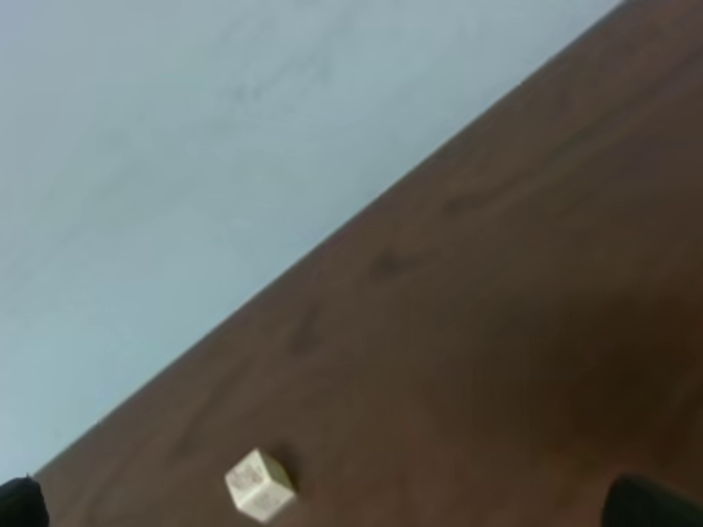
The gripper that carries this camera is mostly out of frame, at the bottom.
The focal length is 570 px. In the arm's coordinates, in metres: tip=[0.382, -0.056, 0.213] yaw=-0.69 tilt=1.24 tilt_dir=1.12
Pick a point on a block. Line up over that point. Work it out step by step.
Block: pixel (258, 482)
Going straight down, the gripper lands: below the picture
Gap right in the picture ≈ -0.174 m
Gap up in the picture ≈ 0.129 m
Picture right, in the arm's axes = (cos(yaw), sin(yaw)) = (cos(-0.69), sin(-0.69)) = (0.771, -0.637)
Picture up, in the arm's axes = (-sin(yaw), cos(yaw)) = (0.637, 0.771)
Move = gap right × picture right + gap up × picture up = -0.174 × (0.771, -0.637) + 0.129 × (0.637, 0.771) = (-0.052, 0.210) m
Goal = tip + move = (0.382, -0.056) + (-0.052, 0.210) = (0.330, 0.154) m
Length of the move = √((-0.052)² + 0.210²) = 0.216 m
Already lined up (within 0.02 m)? 0.216 ≥ 0.02, so no
